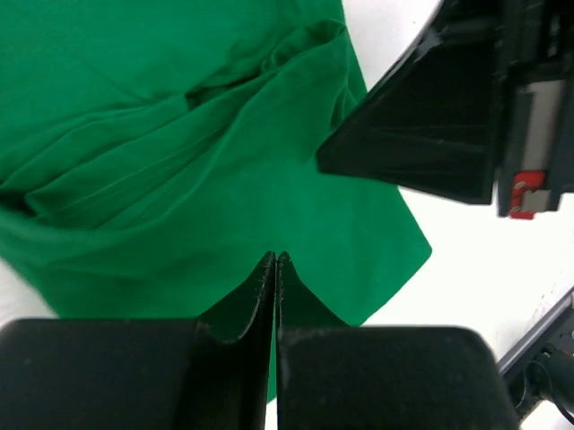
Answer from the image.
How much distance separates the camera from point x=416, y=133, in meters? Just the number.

0.137

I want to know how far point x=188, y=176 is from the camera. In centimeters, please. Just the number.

16.8

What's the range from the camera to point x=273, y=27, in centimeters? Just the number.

18.7

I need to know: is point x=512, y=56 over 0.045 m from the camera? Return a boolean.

true

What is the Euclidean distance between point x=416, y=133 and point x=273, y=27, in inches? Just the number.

4.1

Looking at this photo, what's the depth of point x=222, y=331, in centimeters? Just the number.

7.2

